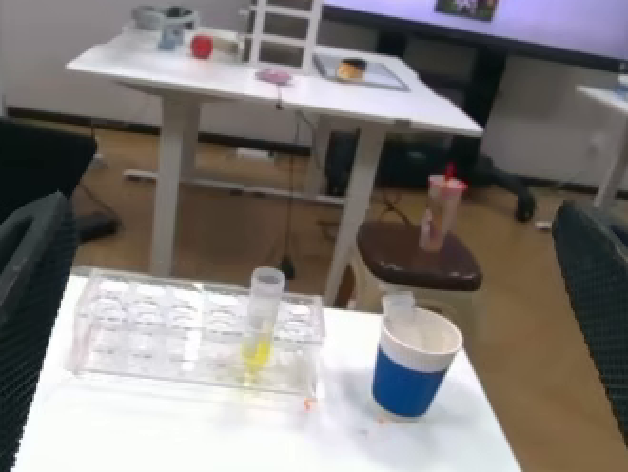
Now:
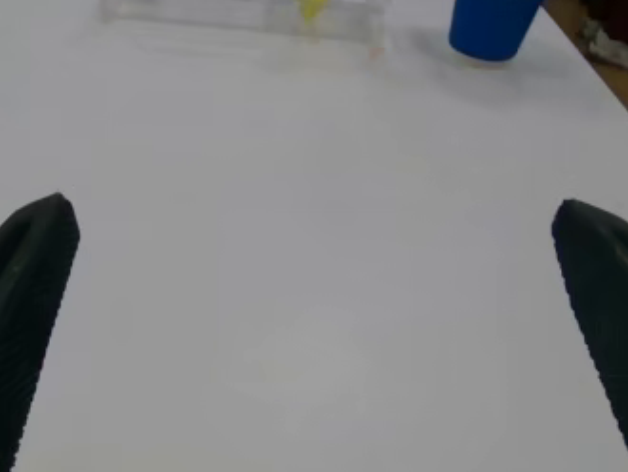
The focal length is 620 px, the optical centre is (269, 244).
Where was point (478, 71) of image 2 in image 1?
[396, 424]
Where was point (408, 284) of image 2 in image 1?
out of view
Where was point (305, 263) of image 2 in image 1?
out of view
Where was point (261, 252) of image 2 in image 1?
out of view
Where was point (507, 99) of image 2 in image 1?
[419, 463]
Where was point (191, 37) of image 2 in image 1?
[148, 392]
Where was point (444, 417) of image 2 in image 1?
out of view
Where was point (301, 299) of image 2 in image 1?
out of view
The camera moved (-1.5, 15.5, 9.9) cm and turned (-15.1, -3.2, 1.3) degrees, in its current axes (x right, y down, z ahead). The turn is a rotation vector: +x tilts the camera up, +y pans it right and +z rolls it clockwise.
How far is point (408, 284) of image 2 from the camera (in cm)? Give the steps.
Match in image 1: out of view, so can't triangulate
Depth by eye: about 31.9 cm
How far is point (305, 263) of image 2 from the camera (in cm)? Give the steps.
Match in image 1: out of view, so can't triangulate
Depth by eye: about 32.3 cm
